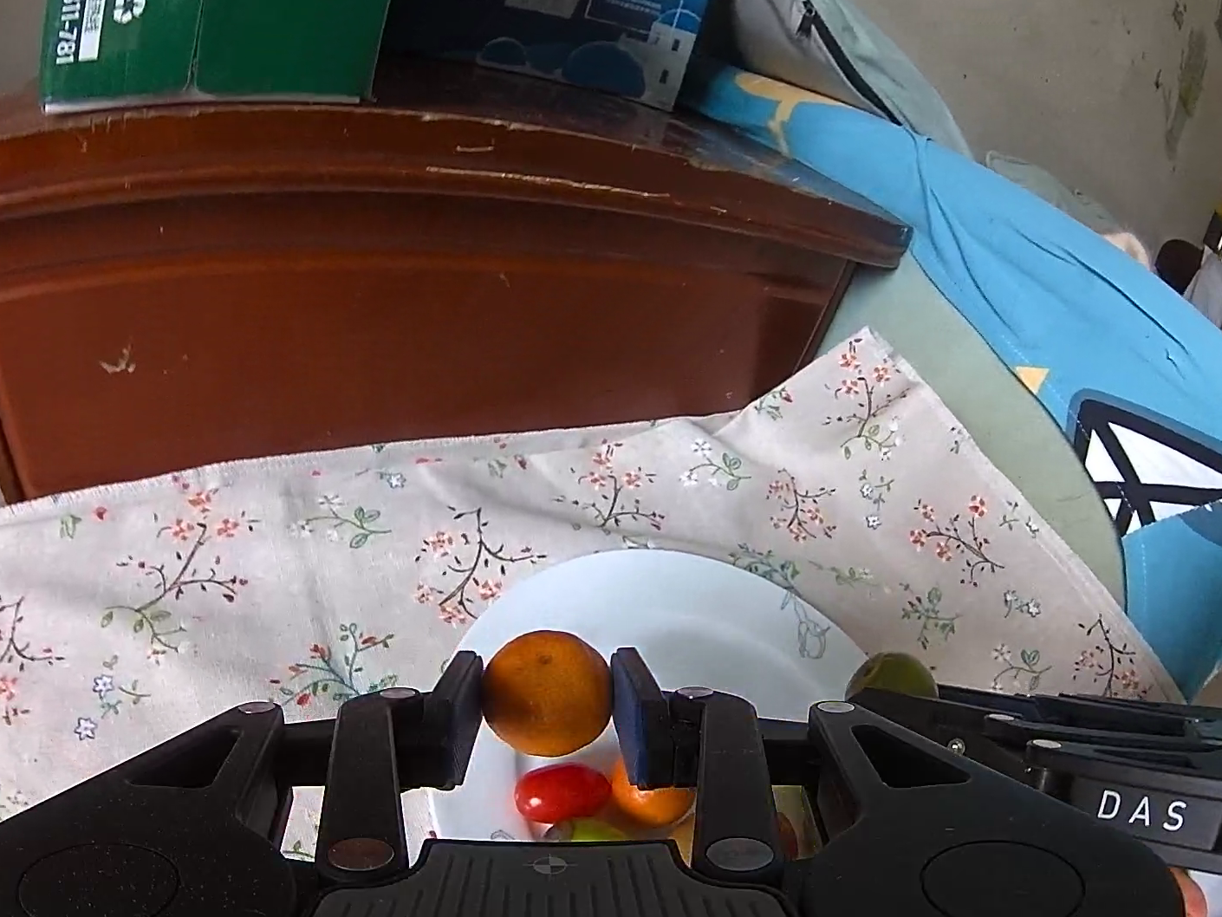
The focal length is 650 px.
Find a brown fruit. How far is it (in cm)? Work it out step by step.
Position in the image: (548, 687)
Endpoints: (546, 631), (546, 756)
Size in pixels = 756 − 631 = 125 px
Actual size ≈ 2.9 cm
Depth = focal length × actual size / size in pixels = 650 × 2.9 / 125 = 15.1 cm
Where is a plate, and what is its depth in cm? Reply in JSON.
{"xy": [702, 621], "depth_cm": 27.5}
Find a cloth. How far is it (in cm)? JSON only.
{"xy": [32, 644], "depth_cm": 18.5}
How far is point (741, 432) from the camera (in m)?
0.387
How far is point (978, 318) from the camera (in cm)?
29.0
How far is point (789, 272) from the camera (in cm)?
32.2
